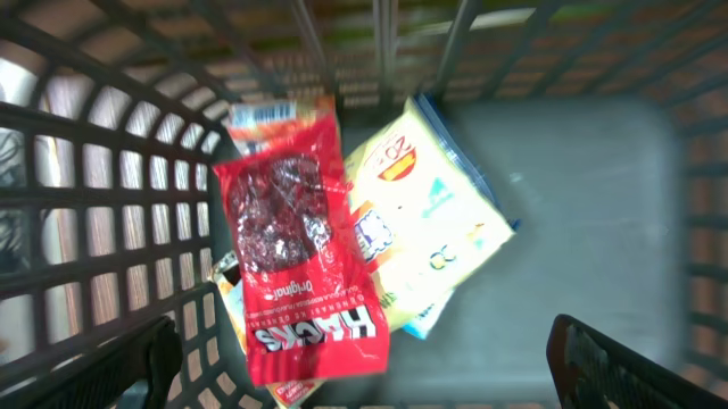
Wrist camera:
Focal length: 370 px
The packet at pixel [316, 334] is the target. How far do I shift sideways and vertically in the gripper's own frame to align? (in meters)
Left: 0.03 metres, down: 0.10 metres.

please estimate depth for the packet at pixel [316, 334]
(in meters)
Approx. 0.23 metres.

